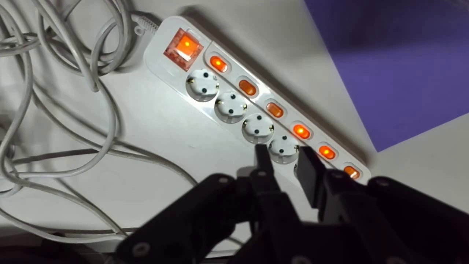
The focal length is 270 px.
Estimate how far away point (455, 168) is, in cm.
36.3
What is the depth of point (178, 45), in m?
0.299
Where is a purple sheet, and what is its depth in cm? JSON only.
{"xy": [396, 40], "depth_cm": 30.9}
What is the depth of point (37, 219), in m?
0.465
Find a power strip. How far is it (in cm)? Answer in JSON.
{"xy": [220, 87], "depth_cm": 31.1}
